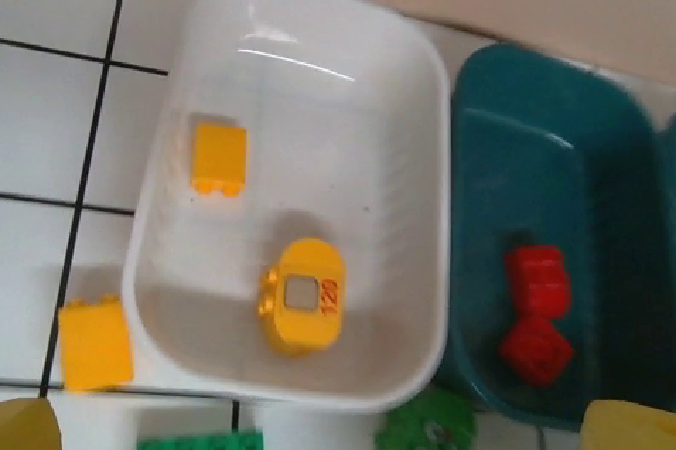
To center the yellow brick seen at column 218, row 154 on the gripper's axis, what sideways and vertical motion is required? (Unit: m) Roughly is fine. It's 0.06 m to the left and 0.04 m down in the gripper's frame.
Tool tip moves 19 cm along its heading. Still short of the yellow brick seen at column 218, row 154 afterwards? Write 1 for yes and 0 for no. 1
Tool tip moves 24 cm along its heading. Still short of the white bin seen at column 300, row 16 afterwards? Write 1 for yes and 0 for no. 1
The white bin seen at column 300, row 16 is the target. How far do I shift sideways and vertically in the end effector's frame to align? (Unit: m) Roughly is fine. To center the white bin seen at column 300, row 16 on the tool axis, the gripper moves 0.01 m to the left and 0.03 m up.
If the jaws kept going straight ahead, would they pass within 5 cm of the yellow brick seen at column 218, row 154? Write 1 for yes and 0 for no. 0
